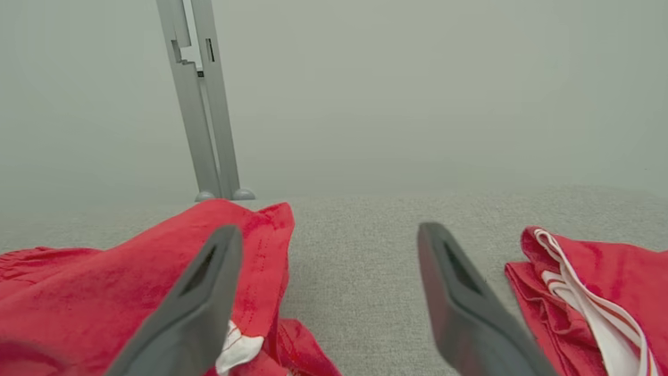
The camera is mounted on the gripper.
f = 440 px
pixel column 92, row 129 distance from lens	74.4 cm
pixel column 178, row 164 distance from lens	77.5 cm
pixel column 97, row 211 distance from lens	47.1 cm
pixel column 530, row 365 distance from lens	7.0 cm
